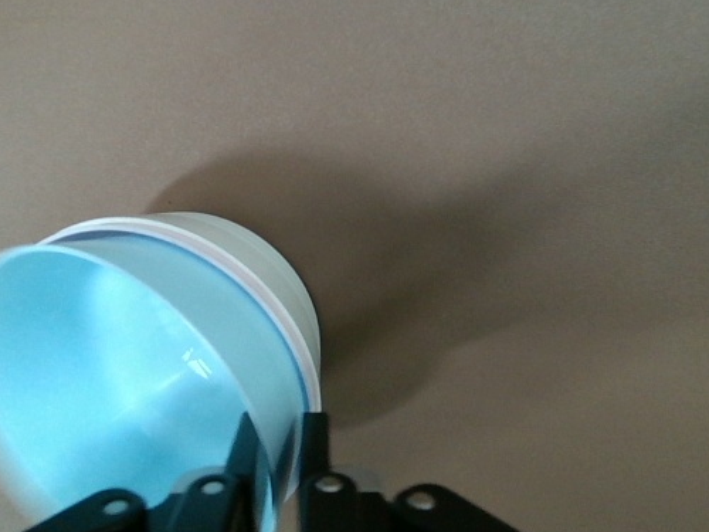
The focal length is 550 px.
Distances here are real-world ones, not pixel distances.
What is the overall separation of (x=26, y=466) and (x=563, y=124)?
203mm

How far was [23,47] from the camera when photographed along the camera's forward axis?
0.636 feet

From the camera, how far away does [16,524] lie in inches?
11.12

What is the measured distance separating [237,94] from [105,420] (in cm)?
12.4

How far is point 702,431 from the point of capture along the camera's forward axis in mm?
197

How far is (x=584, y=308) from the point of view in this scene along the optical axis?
190 millimetres

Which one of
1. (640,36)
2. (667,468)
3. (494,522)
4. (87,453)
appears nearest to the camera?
(494,522)

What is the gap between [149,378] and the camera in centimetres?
19.8

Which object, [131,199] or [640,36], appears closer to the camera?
[640,36]

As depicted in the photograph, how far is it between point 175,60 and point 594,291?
0.164 metres

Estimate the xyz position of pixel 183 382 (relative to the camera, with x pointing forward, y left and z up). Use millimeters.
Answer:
(199, 63, -43)

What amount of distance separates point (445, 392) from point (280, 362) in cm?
8.3

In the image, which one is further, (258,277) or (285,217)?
(285,217)

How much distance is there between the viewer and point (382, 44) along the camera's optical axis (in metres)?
0.173

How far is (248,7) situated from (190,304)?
0.103 m

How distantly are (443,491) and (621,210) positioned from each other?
0.110m

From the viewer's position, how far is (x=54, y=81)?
19.7cm

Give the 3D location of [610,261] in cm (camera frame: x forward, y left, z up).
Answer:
(18.3, -8.3, 0.2)

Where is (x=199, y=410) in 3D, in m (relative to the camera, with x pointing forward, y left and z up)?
(0.197, 0.056, -0.052)

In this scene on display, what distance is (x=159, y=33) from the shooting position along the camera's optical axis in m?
0.183

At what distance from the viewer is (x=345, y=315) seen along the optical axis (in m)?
0.211

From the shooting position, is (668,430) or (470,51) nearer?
(470,51)

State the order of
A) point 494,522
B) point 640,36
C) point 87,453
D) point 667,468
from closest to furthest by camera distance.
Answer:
point 494,522, point 640,36, point 87,453, point 667,468
